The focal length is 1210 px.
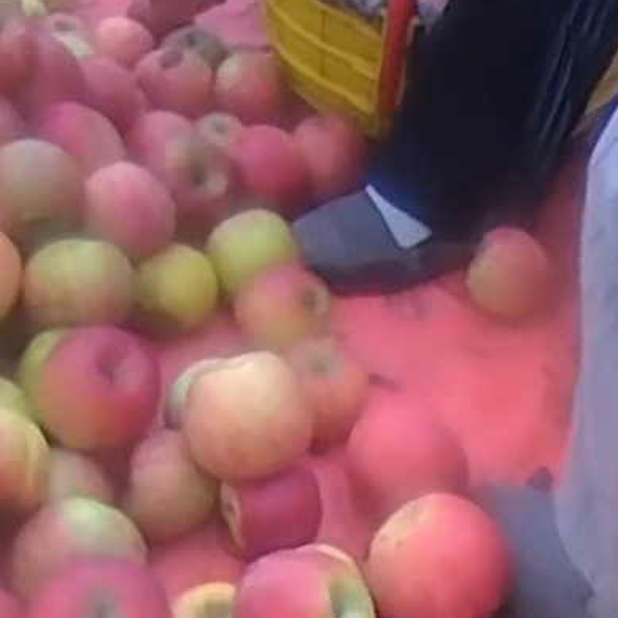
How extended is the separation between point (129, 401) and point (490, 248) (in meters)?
0.354

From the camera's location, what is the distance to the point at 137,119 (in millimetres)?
1066

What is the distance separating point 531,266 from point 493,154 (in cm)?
10.0

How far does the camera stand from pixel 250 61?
3.799 ft

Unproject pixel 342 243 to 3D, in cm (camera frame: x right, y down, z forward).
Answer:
(2.9, -5.6, 102.7)

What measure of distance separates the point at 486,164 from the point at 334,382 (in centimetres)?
22.7

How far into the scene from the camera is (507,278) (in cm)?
99.2

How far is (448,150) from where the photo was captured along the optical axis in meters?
0.977

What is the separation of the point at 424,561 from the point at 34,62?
498 mm

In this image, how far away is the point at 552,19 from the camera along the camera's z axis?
875 millimetres

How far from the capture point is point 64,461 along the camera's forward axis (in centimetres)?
77.0

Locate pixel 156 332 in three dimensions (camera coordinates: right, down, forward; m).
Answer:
(-0.114, 0.018, 0.913)

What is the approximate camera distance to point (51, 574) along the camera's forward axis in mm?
693

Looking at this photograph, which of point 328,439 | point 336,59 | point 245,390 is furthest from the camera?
point 336,59

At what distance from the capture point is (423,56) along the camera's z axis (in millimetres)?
1002

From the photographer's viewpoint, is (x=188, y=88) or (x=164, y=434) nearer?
(x=164, y=434)

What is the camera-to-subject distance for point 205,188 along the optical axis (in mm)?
1022

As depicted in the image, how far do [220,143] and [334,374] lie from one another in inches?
11.49

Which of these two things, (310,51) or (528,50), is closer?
(528,50)

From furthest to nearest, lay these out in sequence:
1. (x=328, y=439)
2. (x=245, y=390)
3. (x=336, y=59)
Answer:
(x=336, y=59) → (x=328, y=439) → (x=245, y=390)

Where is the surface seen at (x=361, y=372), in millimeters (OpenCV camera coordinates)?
(40, 48, 918)

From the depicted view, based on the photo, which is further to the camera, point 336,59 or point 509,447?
point 336,59

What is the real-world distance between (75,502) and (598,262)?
386mm
